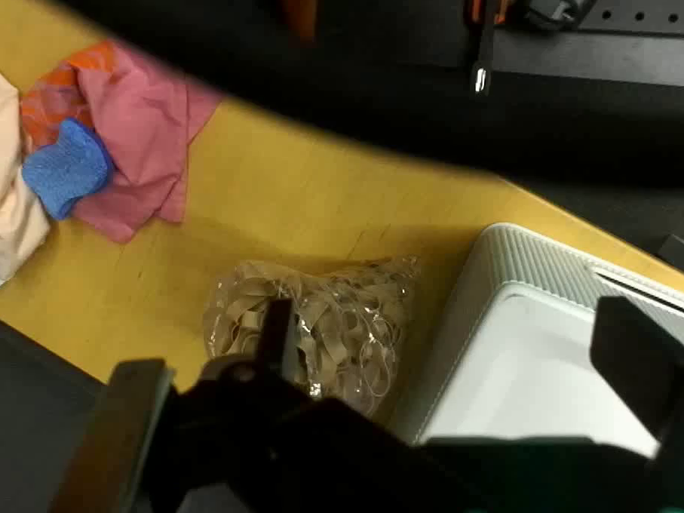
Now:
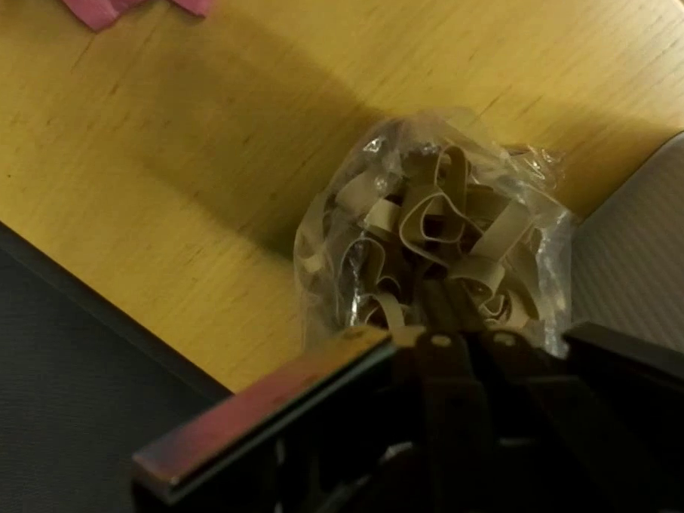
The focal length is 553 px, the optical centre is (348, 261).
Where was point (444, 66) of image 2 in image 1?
[324, 220]
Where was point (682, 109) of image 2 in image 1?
[481, 213]
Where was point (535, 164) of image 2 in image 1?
[397, 268]
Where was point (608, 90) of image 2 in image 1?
[429, 211]
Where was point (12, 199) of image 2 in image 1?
[90, 357]
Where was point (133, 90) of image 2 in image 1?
[149, 273]
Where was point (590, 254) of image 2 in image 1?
[444, 321]
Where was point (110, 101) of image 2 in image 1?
[138, 283]
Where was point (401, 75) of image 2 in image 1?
[301, 230]
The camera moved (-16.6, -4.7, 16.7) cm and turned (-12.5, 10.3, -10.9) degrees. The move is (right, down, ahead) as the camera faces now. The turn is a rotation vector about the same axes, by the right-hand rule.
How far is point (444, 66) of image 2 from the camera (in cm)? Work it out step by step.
In image 1: (324, 220)
Lens distortion: small
Corrected for the turn = (324, 220) rotated by (12.5, -10.3, 10.9) degrees = (240, 79)
Shift in x = 240 − 444 = -204 px
Pixels from centre = 240 − 348 = -108 px
Depth = (focal length × move right − pixels from centre × move ahead) ÷ shift = (553 × (-16.6) − (-108) × 16.7) ÷ (-204) = (-9179.8 − (-1803.6)) ÷ (-204) = -7376.2 ÷ (-204) = 36.2 cm
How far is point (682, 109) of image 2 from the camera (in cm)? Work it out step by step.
In image 1: (481, 213)
Lens distortion: small
Corrected for the turn = (481, 213) rotated by (12.5, -10.3, 10.9) degrees = (401, 108)
Shift in x = 401 − 682 = -281 px
Pixels from centre = 401 − 348 = 53 px
Depth = (focal length × move right − pixels from centre × move ahead) ÷ shift = (553 × (-16.6) − 53 × 16.7) ÷ (-281) = (-9179.8 − 885.1) ÷ (-281) = -10064.9 ÷ (-281) = 35.8 cm
